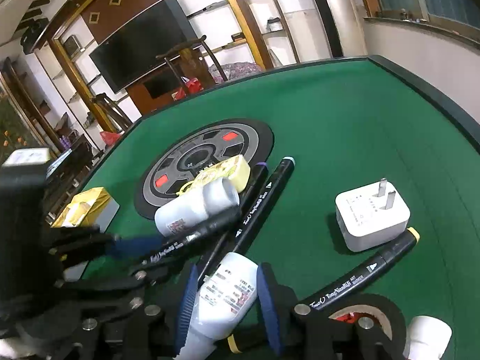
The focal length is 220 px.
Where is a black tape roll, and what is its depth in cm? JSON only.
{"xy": [379, 311], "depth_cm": 7.8}
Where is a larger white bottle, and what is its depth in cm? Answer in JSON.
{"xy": [193, 210], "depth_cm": 18.1}
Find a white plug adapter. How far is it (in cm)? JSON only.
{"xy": [372, 214], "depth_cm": 12.0}
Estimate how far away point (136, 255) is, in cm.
17.0
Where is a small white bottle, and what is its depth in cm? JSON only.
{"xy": [229, 283], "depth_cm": 12.1}
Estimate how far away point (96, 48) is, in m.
1.590
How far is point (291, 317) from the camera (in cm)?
7.4
